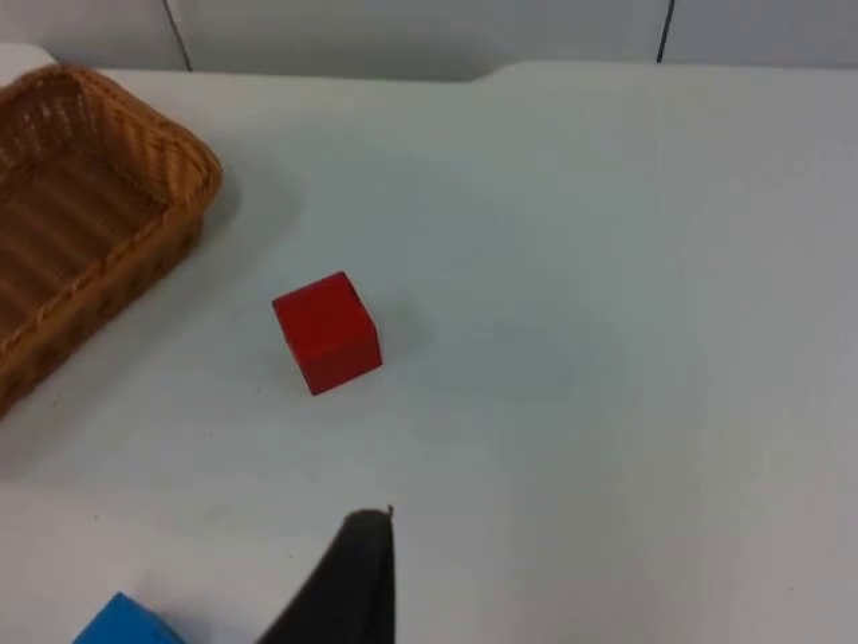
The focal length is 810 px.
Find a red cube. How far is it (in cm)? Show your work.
Position in the image: (329, 332)
Opposite edges: (309, 285), (351, 379)
Size in pixels = sqrt((351 - 309)**2 + (379 - 285)**2) = 103 px
Physical size ~ 6.5 cm
Depth = focal length * physical size / size in pixels = 810 * 6.5 / 103 = 51.1 cm
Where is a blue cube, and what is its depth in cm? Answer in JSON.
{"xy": [125, 621], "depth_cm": 40.4}
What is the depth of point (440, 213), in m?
0.59
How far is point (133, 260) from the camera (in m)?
0.50
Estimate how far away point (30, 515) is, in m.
0.49
